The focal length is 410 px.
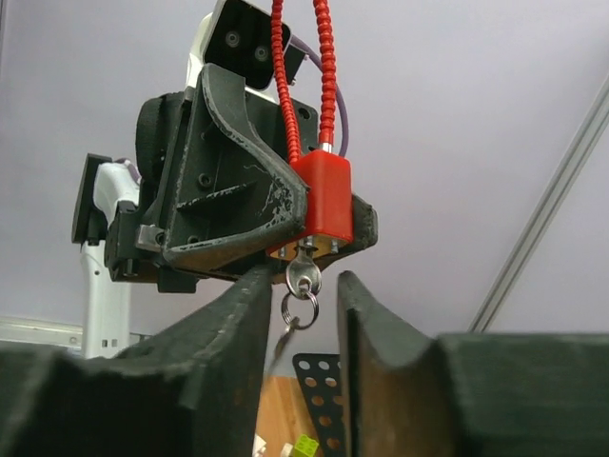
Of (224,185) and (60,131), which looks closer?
(224,185)

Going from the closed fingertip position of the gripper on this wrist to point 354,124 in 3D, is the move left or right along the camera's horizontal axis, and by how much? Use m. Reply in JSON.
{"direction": "right", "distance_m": 0.089}

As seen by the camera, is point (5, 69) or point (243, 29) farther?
point (5, 69)

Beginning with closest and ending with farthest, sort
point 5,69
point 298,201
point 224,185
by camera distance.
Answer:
1. point 298,201
2. point 224,185
3. point 5,69

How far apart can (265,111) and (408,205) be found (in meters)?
0.63

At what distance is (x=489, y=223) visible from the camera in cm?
86.7

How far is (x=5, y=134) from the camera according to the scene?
0.61m

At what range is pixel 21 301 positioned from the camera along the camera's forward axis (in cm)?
72.1

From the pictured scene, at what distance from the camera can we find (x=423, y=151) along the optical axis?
76.7 centimetres

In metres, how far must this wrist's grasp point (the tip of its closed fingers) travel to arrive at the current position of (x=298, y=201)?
0.04

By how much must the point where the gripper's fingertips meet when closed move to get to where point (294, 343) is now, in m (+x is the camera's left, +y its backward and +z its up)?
(0.020, -0.724, -0.227)

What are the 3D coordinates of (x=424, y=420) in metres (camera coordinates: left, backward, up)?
(-0.009, -0.032, -0.015)

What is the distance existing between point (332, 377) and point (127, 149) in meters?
0.55

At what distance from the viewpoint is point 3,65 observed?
0.58 m

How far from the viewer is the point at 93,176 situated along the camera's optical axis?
0.50m

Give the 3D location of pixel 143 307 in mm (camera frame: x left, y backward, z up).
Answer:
(304, -781, -148)

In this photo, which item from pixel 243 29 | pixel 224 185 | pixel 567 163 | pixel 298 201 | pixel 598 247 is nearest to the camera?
pixel 298 201

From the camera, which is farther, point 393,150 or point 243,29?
point 393,150

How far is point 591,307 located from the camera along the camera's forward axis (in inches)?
29.27

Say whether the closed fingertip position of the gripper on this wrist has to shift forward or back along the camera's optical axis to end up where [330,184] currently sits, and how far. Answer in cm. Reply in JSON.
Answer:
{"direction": "back", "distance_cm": 1.8}

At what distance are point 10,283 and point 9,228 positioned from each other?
4.00 inches

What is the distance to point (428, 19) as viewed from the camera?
669mm

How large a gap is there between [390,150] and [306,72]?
0.21 metres

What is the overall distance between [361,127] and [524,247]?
48.0 centimetres

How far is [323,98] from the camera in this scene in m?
0.15

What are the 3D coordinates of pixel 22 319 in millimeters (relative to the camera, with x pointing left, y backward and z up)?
(495, -730, -160)

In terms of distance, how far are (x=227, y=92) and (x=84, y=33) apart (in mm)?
522
